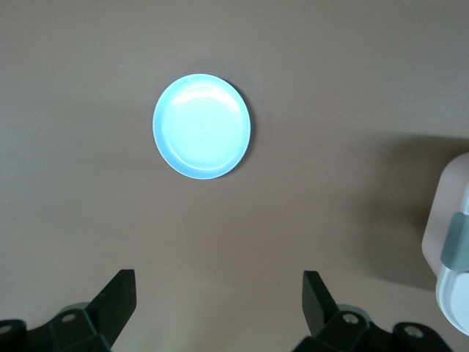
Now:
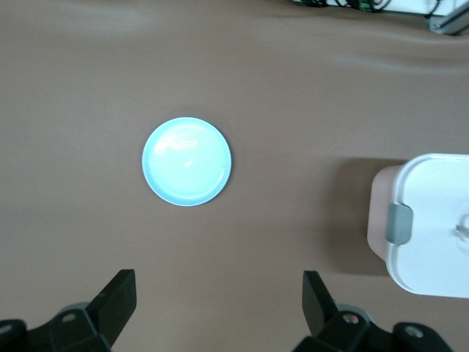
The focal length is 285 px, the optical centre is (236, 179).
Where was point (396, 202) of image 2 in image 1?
[466, 212]
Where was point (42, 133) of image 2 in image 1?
[61, 89]
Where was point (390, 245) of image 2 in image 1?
[447, 270]
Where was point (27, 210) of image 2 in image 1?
[54, 167]
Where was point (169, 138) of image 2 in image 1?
[182, 99]
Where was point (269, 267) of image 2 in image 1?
[290, 256]
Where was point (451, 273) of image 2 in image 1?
out of view
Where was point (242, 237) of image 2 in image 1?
[261, 219]
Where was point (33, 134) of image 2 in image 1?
[53, 90]
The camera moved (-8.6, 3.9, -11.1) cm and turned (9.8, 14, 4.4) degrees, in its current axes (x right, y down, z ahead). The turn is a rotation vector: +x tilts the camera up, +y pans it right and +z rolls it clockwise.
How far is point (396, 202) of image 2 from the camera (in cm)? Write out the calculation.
Match in image 1: (466, 212)
Lens distortion: small
With the camera's turn undone = (466, 212) rotated by (-9.8, -14, -4.4) degrees = (376, 241)
Parallax in y = 241 - 202 = 39 px
Pixels from centre = 241 - 179 = 62 px
Depth = (focal length * move down - pixels from centre * move ahead) / parallax = (285 * 3.9 - 62 * (-11.1)) / 39 = (1111.5 - (-688.2)) / 39 = 1799.7 / 39 = 46.1 cm
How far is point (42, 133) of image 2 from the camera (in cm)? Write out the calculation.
Match in image 1: (61, 89)
Lens distortion: small
With the camera's turn undone = (61, 89) rotated by (-9.8, -14, -4.4) degrees = (-50, 146)
Parallax in x = -50 - 42 = -92 px
Pixels from centre = -50 - 236 = -286 px
Depth = (focal length * move right - pixels from centre * move ahead) / parallax = (285 * (-8.6) - (-286) * (-11.1)) / (-92) = (-2451 - 3174.6) / (-92) = -5625.6 / (-92) = 61.1 cm
